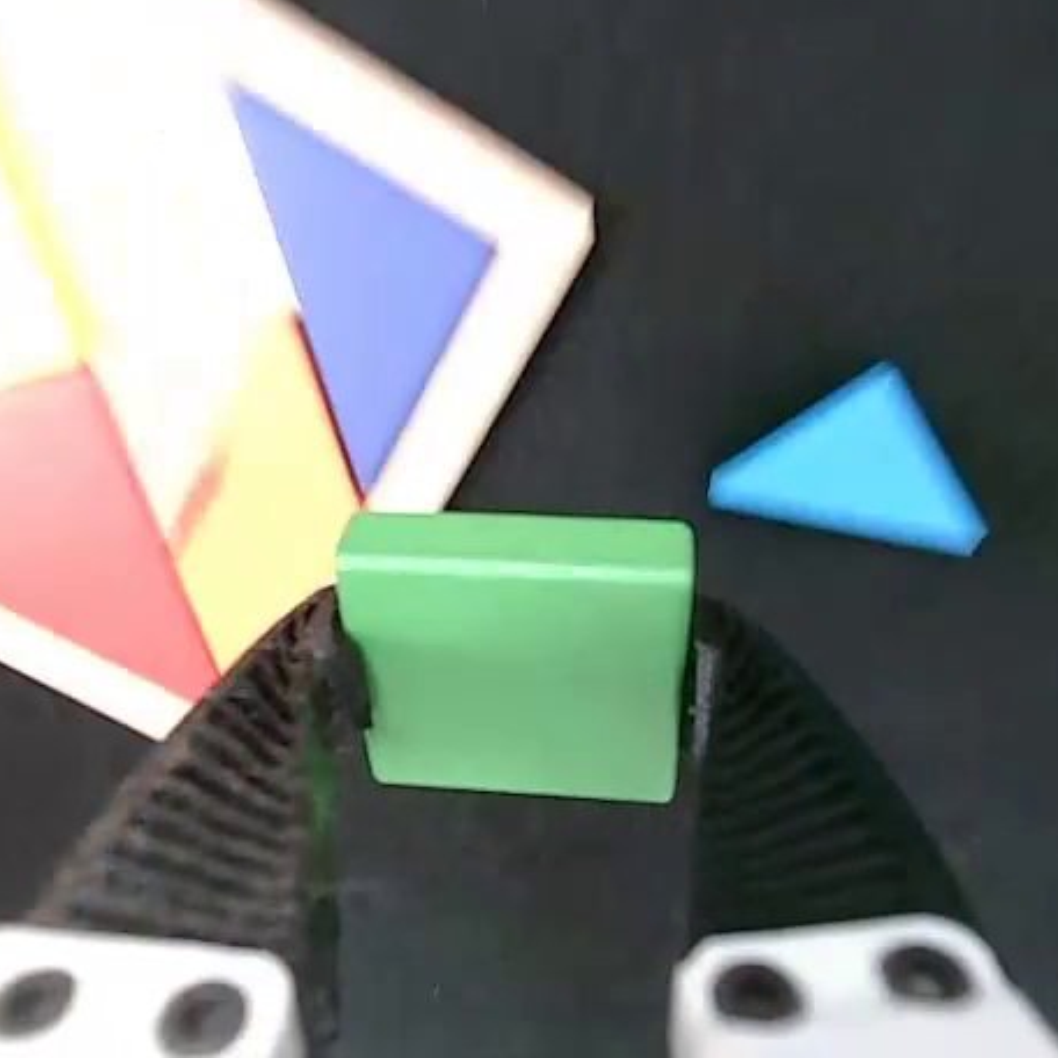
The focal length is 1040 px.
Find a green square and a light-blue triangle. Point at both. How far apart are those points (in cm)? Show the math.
Green square: at (523, 641), depth ≈ 11.8 cm
Light-blue triangle: at (859, 465), depth ≈ 16.8 cm
Offset across the image ≈ 5.5 cm
Depth offset = 16.8 - 11.8 = 5.0 cm
Distance = sqrt(offset across the image^2 + depth offset^2) = sqrt(5.5^2 + 5.0^2) = 7.4 cm
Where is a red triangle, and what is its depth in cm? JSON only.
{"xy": [3, 490], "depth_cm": 17.5}
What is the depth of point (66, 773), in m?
0.201
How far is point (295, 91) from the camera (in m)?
0.151
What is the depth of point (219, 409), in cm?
16.9
